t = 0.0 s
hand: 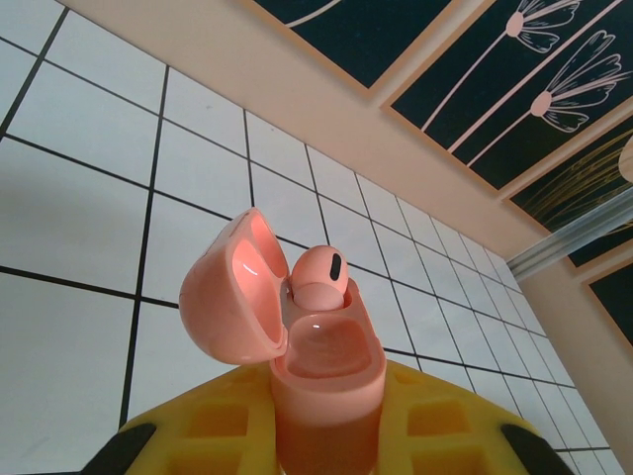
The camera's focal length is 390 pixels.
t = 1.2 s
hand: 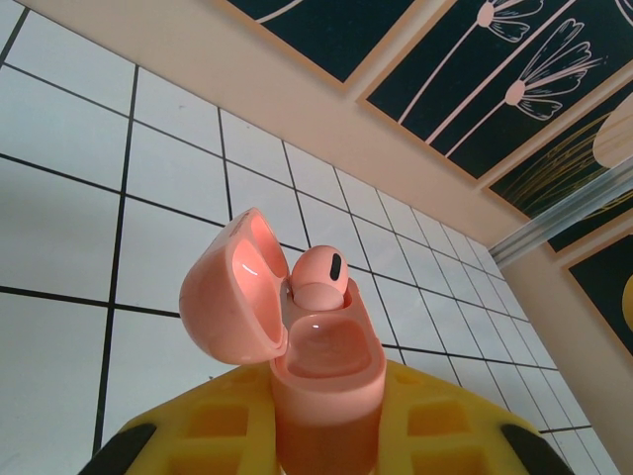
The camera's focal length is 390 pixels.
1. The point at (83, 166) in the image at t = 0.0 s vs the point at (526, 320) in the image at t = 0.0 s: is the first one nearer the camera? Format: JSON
{"result": true}
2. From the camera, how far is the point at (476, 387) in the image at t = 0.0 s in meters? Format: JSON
{"result_m": 0.475}
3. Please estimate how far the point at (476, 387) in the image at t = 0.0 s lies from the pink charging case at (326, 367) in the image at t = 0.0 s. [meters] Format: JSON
{"result_m": 0.474}
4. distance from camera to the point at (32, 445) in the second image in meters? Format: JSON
{"result_m": 0.184}
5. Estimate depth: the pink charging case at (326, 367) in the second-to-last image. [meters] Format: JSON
{"result_m": 0.073}
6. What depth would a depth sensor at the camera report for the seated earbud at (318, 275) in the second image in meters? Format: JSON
{"result_m": 0.095}
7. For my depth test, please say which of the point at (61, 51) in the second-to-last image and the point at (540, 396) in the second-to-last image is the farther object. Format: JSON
{"result": "point at (540, 396) in the second-to-last image"}
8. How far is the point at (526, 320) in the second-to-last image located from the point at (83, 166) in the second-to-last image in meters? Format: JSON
{"result_m": 0.777}
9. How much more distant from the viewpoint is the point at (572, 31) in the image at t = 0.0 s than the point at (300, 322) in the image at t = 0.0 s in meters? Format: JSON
{"result_m": 0.404}
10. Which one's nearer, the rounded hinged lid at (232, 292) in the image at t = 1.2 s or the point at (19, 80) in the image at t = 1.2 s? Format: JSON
{"result": "rounded hinged lid at (232, 292) in the image at t = 1.2 s"}
